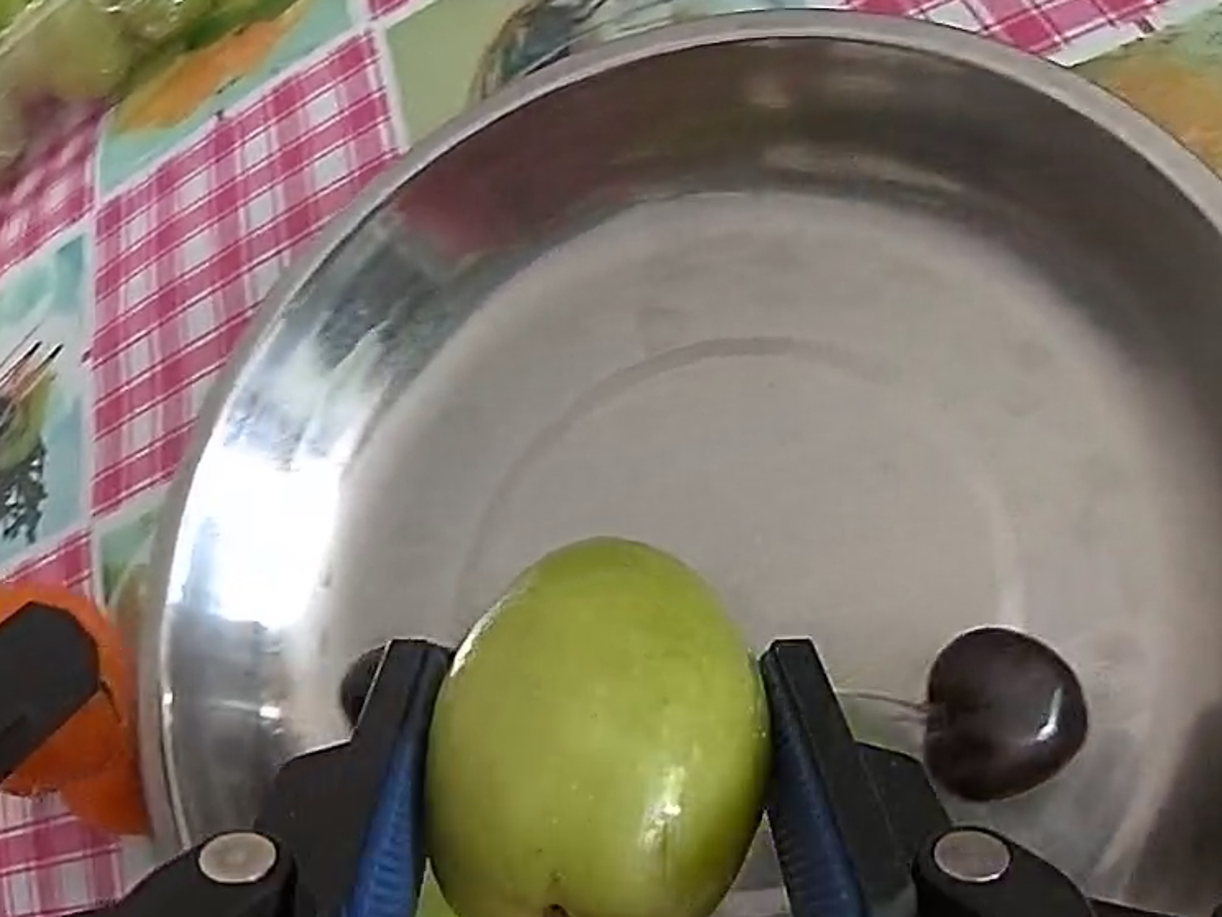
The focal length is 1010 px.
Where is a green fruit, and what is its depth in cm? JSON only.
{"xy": [598, 722], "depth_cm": 9.3}
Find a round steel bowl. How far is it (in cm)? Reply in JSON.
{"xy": [882, 322], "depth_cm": 19.5}
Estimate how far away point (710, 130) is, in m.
0.211
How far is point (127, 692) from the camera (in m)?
0.208
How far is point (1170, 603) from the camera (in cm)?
15.0
